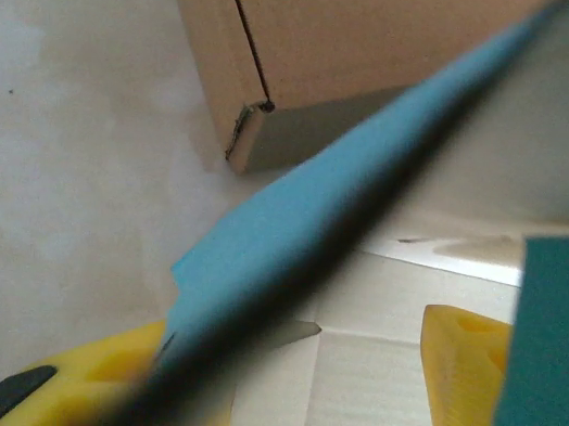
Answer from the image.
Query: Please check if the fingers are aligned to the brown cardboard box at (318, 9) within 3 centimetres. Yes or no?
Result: no
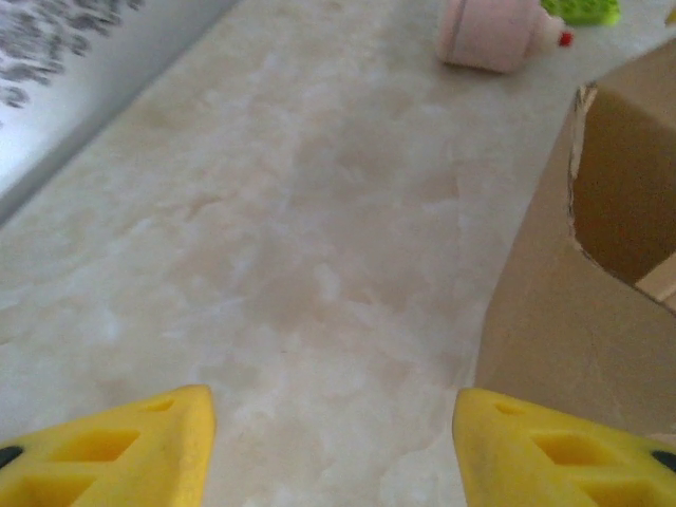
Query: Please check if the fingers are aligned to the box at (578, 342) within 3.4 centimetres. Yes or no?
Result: no
